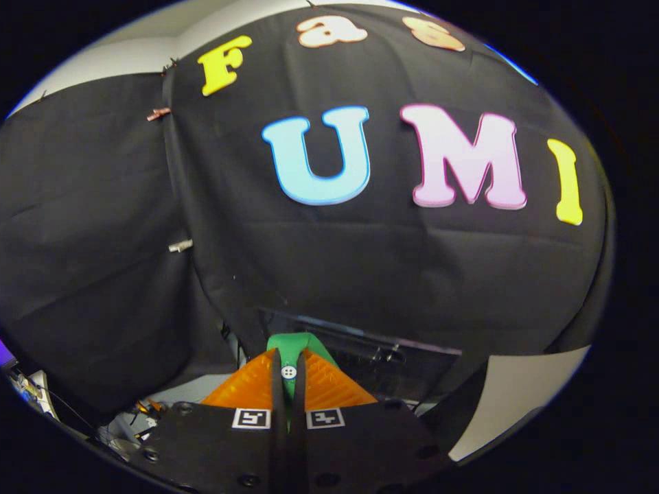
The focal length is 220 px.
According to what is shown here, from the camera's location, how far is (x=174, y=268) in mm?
819

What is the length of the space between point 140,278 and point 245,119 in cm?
82.1

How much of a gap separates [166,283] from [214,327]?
1.332 ft

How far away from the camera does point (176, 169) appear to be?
72.6 centimetres

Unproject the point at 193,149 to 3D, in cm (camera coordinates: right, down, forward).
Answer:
(-51.1, -45.5, 69.1)

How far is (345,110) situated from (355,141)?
114mm

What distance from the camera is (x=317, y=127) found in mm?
557

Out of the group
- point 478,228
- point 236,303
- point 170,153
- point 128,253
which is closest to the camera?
point 478,228

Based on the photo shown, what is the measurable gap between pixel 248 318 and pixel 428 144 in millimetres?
1078

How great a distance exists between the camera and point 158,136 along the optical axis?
2.096ft

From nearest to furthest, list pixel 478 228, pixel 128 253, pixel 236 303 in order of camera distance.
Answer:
pixel 478 228 < pixel 128 253 < pixel 236 303

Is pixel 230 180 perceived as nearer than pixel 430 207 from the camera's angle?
No

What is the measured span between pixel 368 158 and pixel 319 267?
42.6cm

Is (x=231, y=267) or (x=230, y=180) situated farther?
(x=231, y=267)

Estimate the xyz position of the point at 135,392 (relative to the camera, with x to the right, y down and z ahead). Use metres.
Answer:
(-0.964, 0.888, 0.568)

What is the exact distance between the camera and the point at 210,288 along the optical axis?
0.931 m

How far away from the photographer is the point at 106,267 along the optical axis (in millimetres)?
530

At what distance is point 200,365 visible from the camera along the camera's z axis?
1.004 m

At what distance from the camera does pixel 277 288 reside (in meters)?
0.845

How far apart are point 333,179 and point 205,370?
1.379 meters

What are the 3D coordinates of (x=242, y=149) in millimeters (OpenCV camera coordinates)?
(-273, -378, 644)

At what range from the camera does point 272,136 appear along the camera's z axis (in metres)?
0.602

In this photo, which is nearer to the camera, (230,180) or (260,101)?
(260,101)
